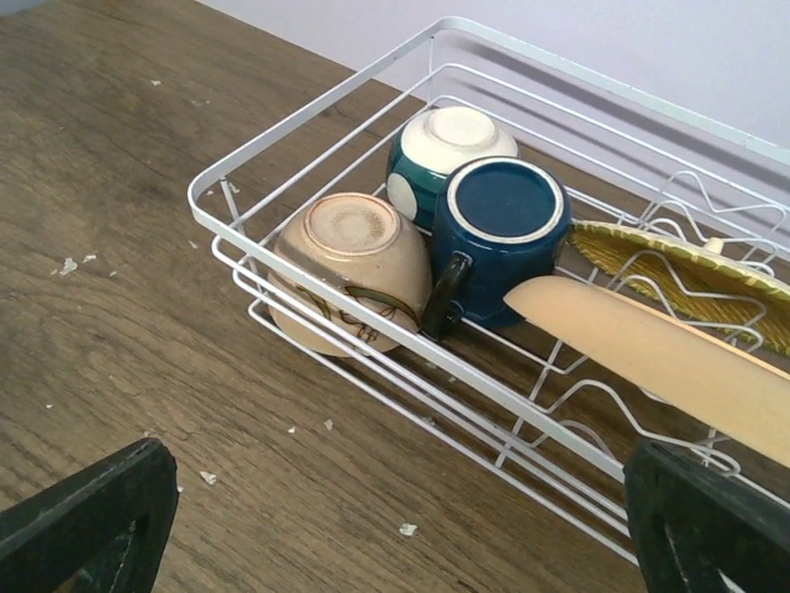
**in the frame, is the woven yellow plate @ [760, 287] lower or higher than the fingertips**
Higher

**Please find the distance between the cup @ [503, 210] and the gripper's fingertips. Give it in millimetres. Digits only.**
222

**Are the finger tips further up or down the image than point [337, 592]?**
Up

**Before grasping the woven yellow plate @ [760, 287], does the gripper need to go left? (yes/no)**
No

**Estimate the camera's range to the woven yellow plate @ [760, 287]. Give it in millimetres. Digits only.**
217

